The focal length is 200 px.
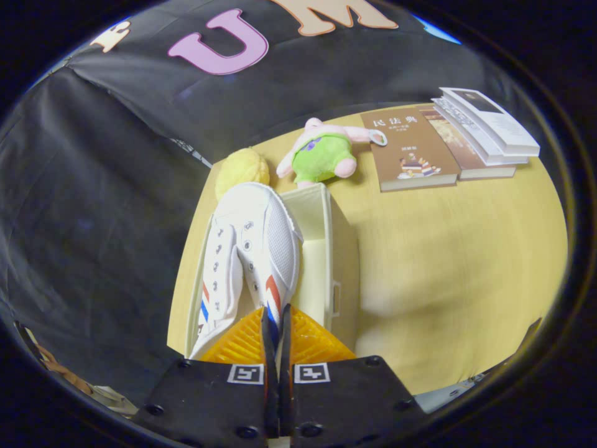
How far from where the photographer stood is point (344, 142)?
1.202 ft

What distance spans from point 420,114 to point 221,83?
0.645 m

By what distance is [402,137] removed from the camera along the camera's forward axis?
37.5 cm

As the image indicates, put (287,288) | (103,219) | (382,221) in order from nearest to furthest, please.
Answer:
(287,288) → (382,221) → (103,219)

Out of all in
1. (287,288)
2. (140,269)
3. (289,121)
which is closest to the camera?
(287,288)

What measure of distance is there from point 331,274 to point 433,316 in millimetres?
228

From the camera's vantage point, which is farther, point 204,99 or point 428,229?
point 204,99

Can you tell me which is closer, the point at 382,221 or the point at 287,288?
the point at 287,288

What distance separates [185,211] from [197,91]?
58.8 centimetres

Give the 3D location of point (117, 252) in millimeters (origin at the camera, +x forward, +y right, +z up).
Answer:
(502, -632, -111)

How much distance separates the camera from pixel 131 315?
1.555 feet

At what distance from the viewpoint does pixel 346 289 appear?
0.231 meters

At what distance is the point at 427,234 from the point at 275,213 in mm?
295

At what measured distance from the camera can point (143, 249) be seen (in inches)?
23.62

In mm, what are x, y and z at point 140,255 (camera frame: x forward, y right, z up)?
(583, -580, -129)

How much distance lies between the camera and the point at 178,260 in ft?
2.369

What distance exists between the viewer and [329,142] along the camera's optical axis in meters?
0.364

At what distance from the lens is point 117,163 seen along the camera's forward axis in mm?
522

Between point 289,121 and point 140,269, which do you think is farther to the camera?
point 289,121

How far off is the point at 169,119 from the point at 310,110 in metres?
0.582

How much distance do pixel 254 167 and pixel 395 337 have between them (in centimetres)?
50.8

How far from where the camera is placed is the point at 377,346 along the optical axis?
255 millimetres

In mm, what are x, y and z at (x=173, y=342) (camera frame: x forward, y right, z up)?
(424, -366, -408)
